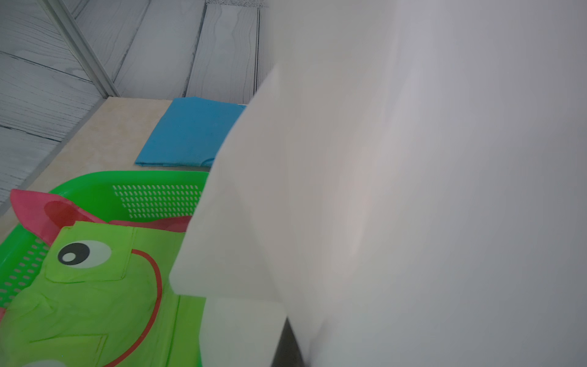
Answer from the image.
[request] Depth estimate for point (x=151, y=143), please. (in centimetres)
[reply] 47.1 centimetres
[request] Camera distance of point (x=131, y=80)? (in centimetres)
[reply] 58.2 centimetres
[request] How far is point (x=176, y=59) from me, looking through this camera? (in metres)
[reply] 0.561 metres
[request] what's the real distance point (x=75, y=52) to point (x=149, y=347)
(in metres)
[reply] 0.669 metres
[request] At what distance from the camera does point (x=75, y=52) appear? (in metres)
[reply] 0.502 metres
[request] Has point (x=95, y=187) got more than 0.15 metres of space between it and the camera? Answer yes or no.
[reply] yes
